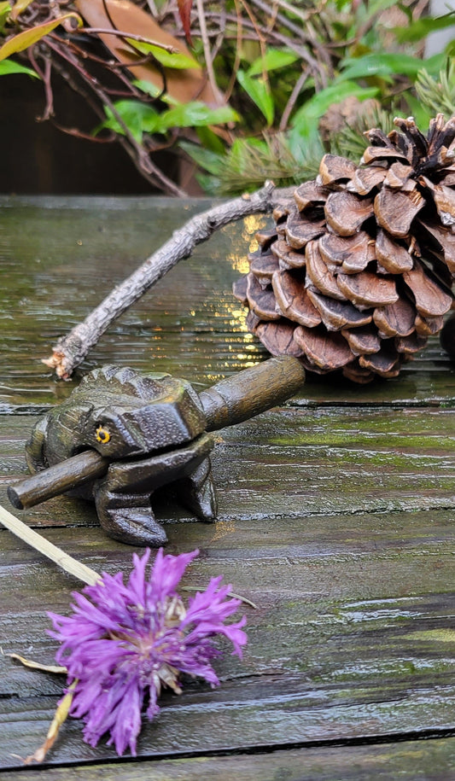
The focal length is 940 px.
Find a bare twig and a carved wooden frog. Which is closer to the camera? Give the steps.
Bare twig: at (153, 274), depth ~ 34.7 cm
Carved wooden frog: at (143, 442), depth ~ 22.9 cm
Compare the depths: 22.9 < 34.7
Closer to the camera: carved wooden frog
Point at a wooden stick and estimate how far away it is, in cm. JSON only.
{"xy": [215, 409], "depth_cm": 25.2}
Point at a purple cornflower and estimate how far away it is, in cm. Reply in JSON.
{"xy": [140, 644], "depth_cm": 19.6}
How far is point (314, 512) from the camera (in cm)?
25.5
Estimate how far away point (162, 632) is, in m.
0.196
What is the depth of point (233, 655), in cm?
21.1
